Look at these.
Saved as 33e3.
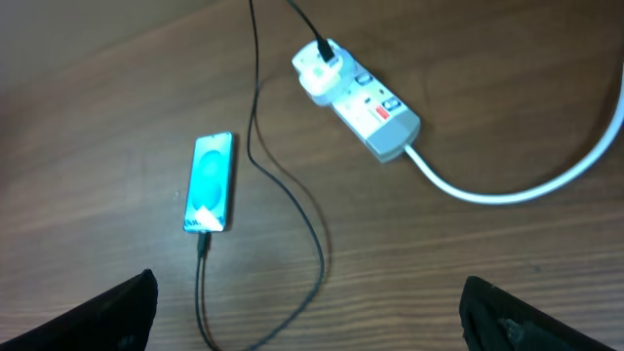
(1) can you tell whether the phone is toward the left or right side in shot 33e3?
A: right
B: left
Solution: B
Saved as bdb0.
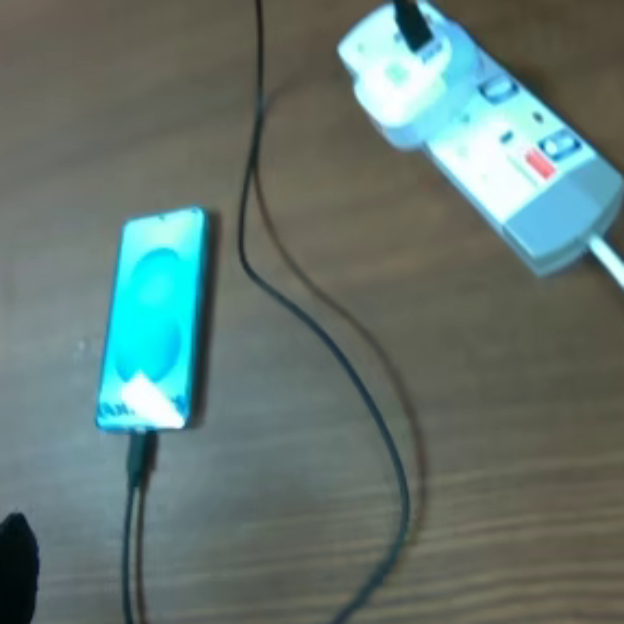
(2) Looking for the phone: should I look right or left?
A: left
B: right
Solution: A
